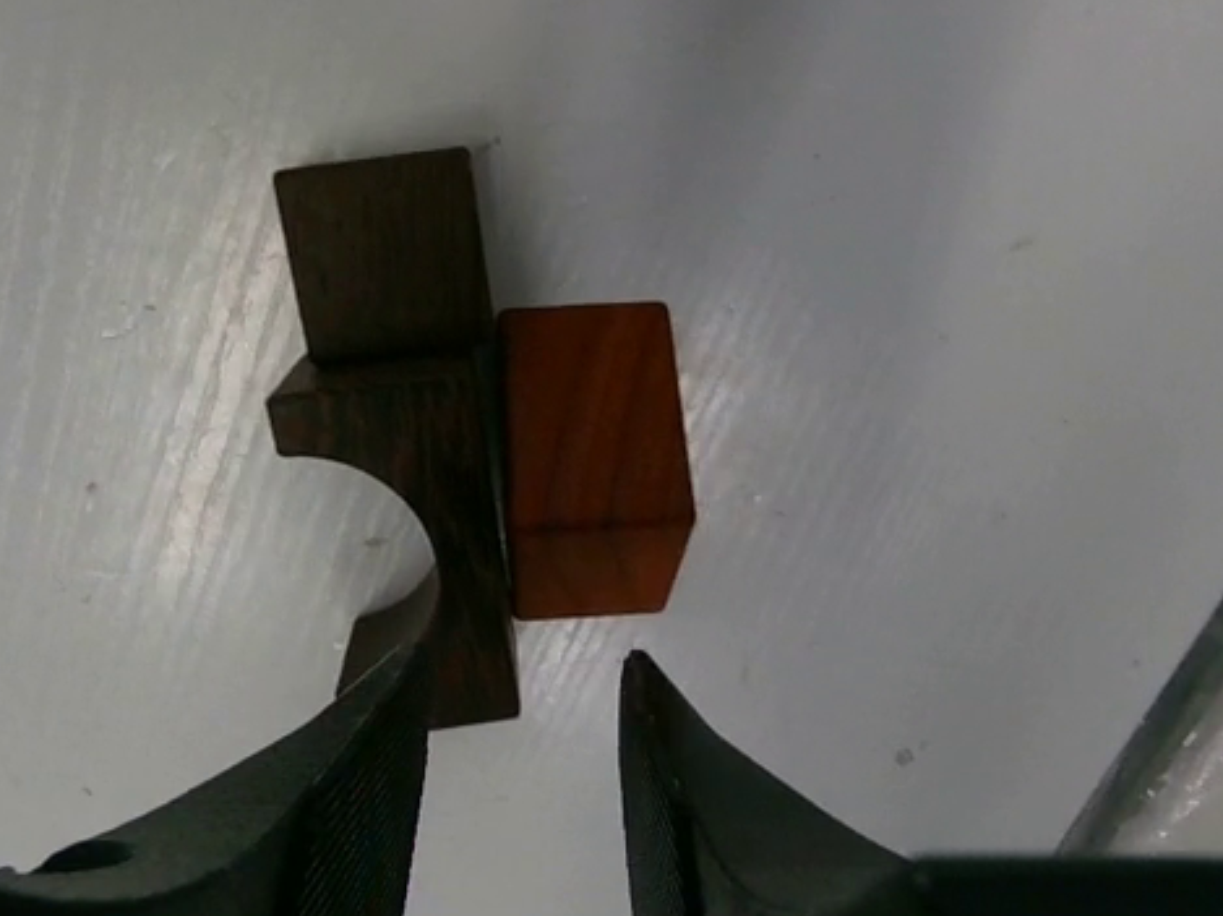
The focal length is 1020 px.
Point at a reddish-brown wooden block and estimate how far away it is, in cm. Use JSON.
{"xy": [601, 510], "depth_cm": 15.9}
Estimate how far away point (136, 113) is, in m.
0.158
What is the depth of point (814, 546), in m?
0.194
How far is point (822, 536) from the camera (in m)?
0.194
